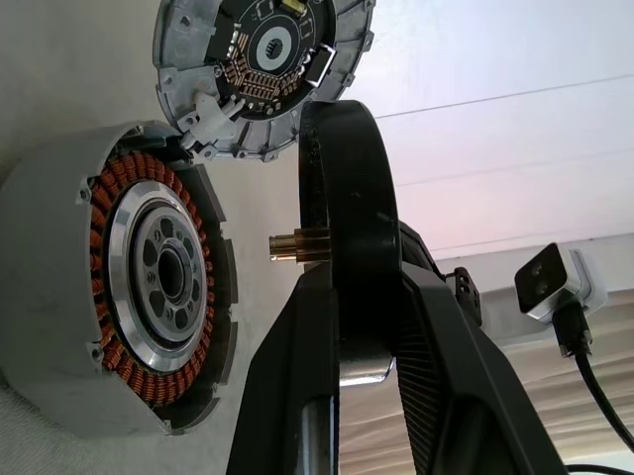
Query: please estimate depth for the housing near x=130, y=317
Tell me briefly.
Result: The camera is 10.3 cm from the housing near x=130, y=317.
Query: What's the camera's distance to pixel x=257, y=112? Tell me briefly.
Result: Estimated at 15.2 cm.
Query: What is the distance between the camera and pixel x=154, y=171? Tell me briefly.
Result: It's 12.5 cm away.
Query: Pixel x=310, y=75 farther than the rotor near x=344, y=178 by? Tell me briefly.
Result: Estimated 7.3 cm.
